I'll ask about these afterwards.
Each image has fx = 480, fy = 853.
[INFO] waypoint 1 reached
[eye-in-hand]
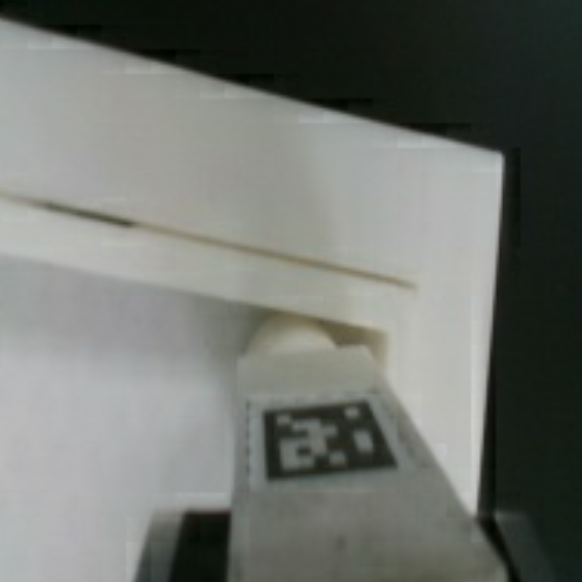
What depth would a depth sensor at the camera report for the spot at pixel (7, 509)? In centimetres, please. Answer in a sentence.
It's roughly 13.8 centimetres from the lens.
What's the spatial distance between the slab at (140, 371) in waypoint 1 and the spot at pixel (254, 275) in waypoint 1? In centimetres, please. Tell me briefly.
About 4.4 centimetres apart.
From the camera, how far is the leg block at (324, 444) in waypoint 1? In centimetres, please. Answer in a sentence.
The camera is 7.6 centimetres from the leg block at (324, 444) in waypoint 1.
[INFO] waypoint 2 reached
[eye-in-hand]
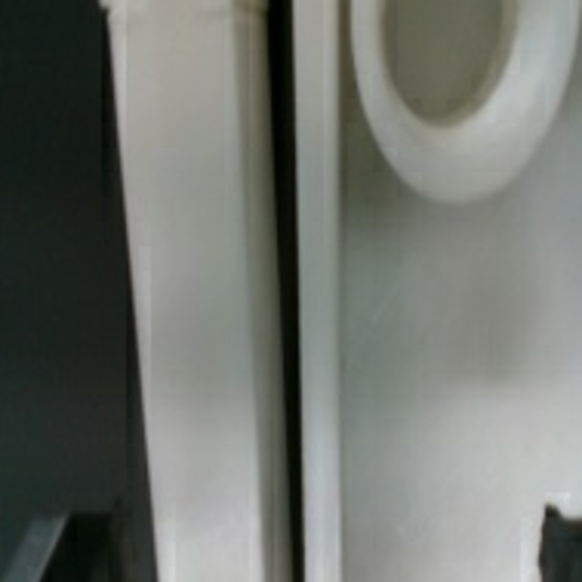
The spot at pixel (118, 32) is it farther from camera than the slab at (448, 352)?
nope
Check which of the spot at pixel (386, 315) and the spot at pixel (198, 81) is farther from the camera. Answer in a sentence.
The spot at pixel (386, 315) sits farther back.
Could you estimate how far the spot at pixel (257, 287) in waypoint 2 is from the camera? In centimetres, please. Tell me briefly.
8.9 centimetres, roughly.
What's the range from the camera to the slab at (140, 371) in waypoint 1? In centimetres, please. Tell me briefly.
About 14.1 centimetres.
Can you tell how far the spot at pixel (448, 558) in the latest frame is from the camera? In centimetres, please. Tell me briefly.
Maybe 11.3 centimetres.
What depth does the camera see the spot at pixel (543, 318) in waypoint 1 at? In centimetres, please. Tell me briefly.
About 15.5 centimetres.
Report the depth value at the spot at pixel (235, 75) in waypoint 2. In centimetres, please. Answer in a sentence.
It's roughly 8.1 centimetres from the lens.
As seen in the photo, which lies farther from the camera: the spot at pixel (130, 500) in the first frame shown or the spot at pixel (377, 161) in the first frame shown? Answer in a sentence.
The spot at pixel (130, 500) in the first frame shown is further away.
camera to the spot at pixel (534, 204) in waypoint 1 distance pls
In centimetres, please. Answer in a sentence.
I'd say 15.2 centimetres.
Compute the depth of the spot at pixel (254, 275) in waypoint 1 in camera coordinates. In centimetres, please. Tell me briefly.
11.7 centimetres.
